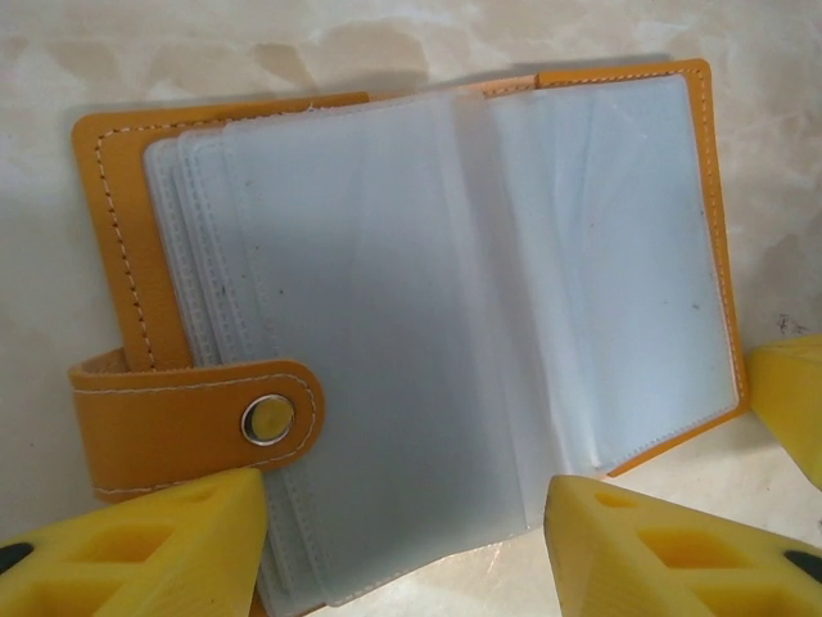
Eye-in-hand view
(1) Which border of the frame, left or right, lies nearest the shiny round metal snap?
Solution: Left
(2) To get rid of the shiny round metal snap with a single half-width crop, which side should I cut away, right or left?
Solution: Left
(3) Were the card holder at (552,161) exchanged with an item placed at the very middle of the picture, in which direction, right or left, would the card holder at (552,161) be carried?
Solution: Left
